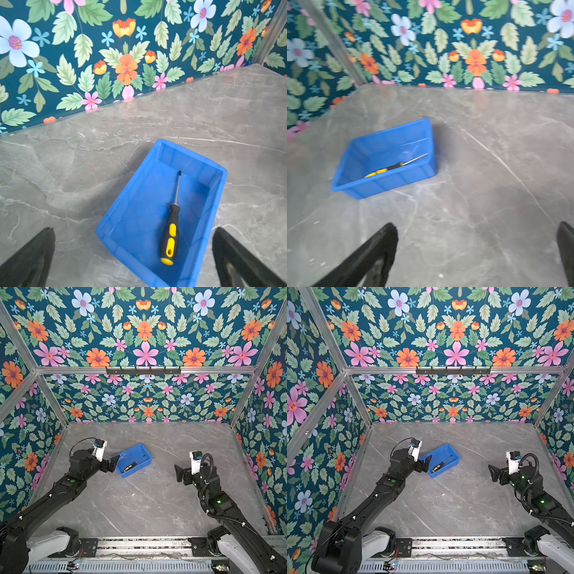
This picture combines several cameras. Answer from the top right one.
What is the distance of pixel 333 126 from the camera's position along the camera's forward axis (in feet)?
2.198

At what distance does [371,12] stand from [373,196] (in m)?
0.577

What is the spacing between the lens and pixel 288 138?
76.1 centimetres

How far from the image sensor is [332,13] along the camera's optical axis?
2.346 feet

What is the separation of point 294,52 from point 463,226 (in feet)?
2.689

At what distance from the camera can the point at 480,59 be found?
0.493 metres

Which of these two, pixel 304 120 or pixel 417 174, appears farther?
pixel 304 120

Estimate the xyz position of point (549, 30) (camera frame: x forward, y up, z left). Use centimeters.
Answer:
(33.7, 27.3, -29.7)

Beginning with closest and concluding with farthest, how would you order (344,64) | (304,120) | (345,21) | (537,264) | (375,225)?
(537,264) < (375,225) < (345,21) < (304,120) < (344,64)

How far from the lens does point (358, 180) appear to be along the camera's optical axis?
35.9 centimetres

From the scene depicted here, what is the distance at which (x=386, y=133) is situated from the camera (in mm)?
440

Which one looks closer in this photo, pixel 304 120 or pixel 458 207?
pixel 458 207

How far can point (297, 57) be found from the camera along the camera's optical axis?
736 millimetres

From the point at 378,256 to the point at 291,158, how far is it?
638 mm

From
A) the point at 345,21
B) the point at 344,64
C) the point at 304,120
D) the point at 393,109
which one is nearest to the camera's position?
the point at 393,109

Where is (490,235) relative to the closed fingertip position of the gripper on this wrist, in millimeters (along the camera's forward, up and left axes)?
(159, -93, -74)

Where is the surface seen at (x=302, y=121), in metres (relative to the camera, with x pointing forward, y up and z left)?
(0.785, 0.083, 0.476)

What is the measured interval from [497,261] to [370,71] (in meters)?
0.848

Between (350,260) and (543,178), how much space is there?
0.310m

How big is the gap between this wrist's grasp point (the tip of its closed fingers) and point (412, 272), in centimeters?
23.2

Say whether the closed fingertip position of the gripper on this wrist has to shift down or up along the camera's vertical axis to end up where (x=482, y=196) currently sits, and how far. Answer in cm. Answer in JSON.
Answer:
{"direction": "down", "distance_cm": 4.8}

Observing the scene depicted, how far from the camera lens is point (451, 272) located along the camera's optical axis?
24.7cm

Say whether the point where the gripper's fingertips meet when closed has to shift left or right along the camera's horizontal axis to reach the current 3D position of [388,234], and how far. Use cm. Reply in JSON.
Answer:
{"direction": "left", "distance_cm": 4.6}

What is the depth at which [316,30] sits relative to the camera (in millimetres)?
757

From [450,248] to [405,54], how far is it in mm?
628

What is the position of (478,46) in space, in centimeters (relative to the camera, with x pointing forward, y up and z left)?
(47.2, 28.3, -14.9)

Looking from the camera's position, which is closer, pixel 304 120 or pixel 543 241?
pixel 543 241
